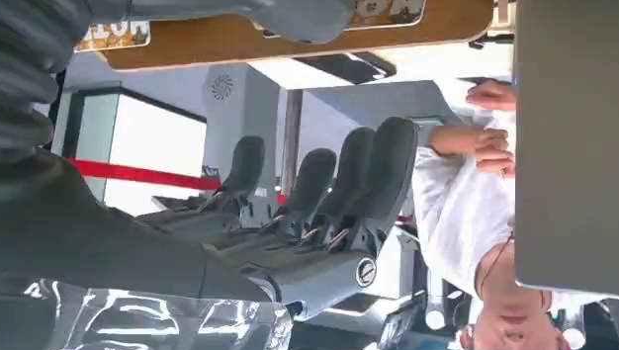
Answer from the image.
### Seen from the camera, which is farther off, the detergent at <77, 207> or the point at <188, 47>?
No detergent in view, so I can't say.

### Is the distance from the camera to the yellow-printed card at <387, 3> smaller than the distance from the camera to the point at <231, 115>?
Yes

